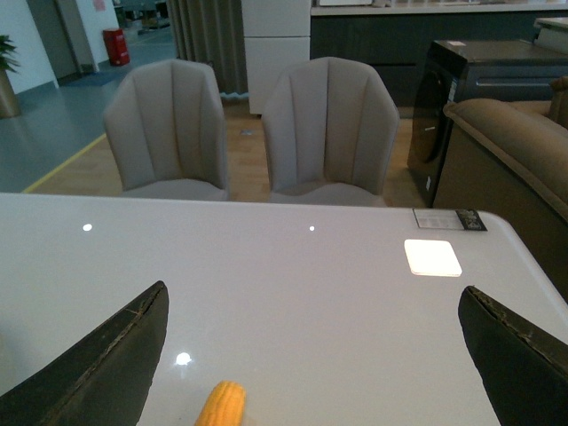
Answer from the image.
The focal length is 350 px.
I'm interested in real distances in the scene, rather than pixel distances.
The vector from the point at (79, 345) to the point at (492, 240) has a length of 79 centimeters.
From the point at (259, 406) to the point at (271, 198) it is 93 centimeters.
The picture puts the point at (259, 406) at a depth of 42 centimeters.
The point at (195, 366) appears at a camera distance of 47 centimeters.
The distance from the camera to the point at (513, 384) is 8 centimeters.
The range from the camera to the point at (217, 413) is 35 centimeters.
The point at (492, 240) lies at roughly 71 centimeters from the camera.
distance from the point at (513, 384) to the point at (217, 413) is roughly 34 centimeters
